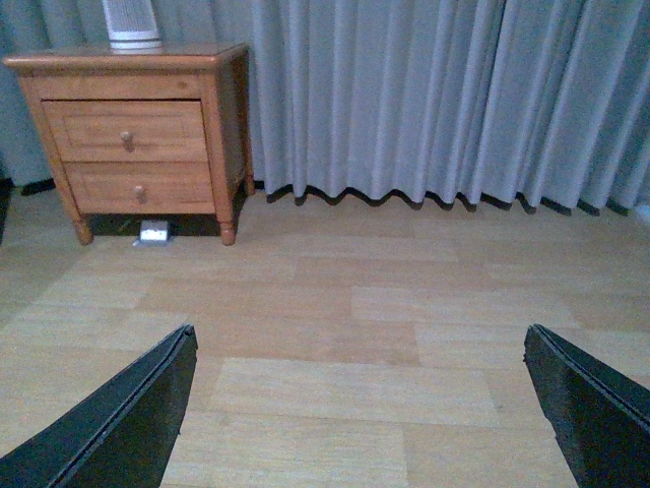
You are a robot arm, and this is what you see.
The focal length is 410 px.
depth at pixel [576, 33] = 104 centimetres
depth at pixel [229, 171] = 106 centimetres
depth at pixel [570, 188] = 126 centimetres
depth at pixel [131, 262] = 111 centimetres
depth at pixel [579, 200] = 138 centimetres
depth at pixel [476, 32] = 105 centimetres
